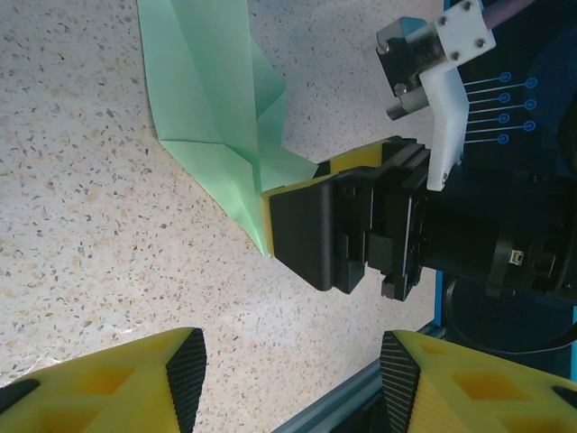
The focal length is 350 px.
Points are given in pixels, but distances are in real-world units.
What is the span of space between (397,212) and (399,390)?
0.08m

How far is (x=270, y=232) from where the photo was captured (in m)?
0.19

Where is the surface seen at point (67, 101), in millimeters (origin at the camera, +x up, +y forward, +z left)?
(60, 184, 117)

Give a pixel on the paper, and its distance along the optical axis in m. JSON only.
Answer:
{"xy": [212, 108], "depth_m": 0.252}

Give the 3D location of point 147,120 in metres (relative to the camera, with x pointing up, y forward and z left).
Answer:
(0.059, 0.217, 0.088)

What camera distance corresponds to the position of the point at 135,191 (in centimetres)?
21.3

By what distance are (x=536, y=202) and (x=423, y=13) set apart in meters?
0.53

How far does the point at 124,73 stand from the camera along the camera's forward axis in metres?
0.21

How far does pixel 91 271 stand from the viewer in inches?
7.71

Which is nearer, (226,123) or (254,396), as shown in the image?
(226,123)

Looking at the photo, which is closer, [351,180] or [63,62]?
[351,180]

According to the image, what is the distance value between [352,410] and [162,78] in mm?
405

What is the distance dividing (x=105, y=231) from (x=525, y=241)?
0.21 m

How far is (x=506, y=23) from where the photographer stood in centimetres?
62.7

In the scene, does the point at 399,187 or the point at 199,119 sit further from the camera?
the point at 199,119

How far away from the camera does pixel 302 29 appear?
12.91 inches

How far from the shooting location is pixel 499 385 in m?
0.07

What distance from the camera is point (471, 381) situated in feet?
0.22
